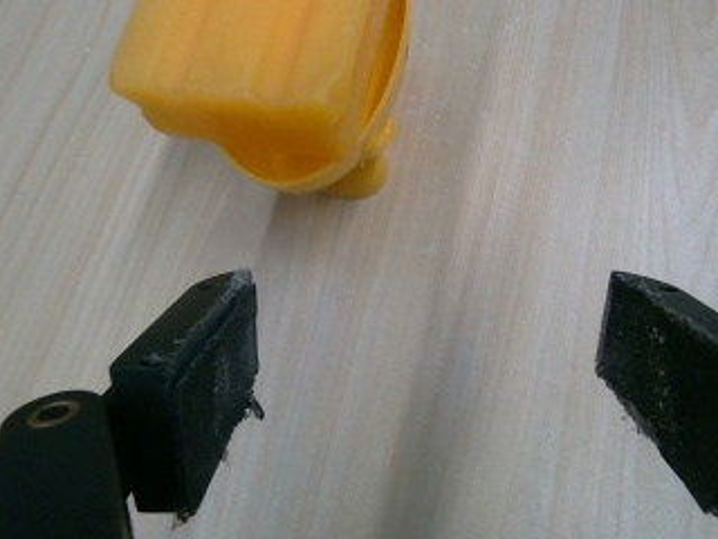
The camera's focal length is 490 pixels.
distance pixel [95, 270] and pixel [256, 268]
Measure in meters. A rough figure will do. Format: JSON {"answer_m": 0.08}
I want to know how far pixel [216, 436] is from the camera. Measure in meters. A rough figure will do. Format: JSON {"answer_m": 0.08}
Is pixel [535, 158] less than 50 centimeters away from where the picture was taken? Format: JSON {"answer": true}
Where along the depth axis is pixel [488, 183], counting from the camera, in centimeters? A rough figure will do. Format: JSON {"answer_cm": 21}
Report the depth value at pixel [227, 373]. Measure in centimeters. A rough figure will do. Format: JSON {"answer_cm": 8}
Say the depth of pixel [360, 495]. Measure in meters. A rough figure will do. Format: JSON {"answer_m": 0.18}
